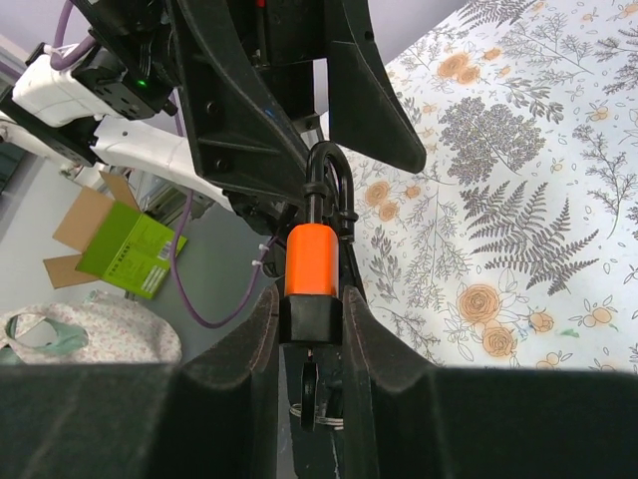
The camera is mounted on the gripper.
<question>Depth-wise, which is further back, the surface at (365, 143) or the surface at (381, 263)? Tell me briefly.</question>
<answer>The surface at (381, 263), by depth.</answer>
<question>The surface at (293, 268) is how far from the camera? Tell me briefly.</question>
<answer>Approximately 5.3 inches.</answer>
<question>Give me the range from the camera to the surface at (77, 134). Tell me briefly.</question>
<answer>18.7 inches, roughly.</answer>
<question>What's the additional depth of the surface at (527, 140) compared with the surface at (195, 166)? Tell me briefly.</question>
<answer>Roughly 8.4 inches farther from the camera.</answer>
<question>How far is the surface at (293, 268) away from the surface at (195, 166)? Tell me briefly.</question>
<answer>About 4.3 inches, straight-line.</answer>
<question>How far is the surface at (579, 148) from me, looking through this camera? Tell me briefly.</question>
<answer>I'd estimate 15.1 inches.</answer>
